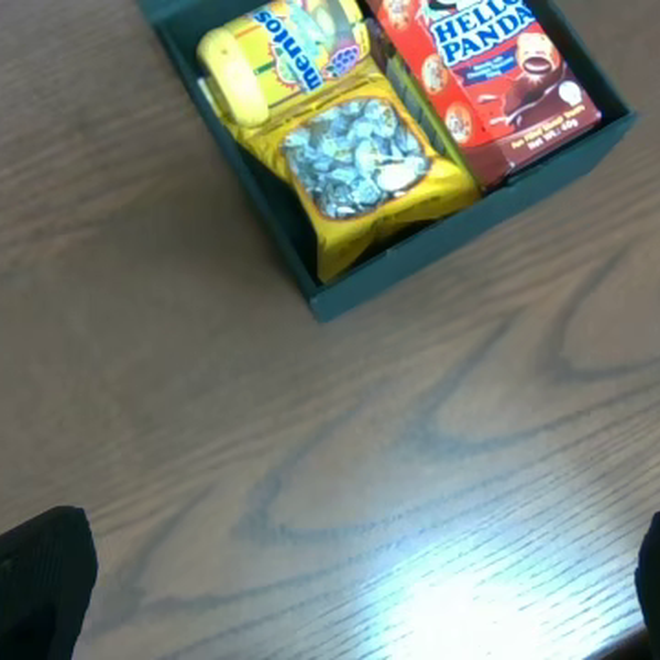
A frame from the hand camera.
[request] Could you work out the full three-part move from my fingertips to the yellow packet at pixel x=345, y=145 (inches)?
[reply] left by 0.4, then up by 0.6, then forward by 11.6
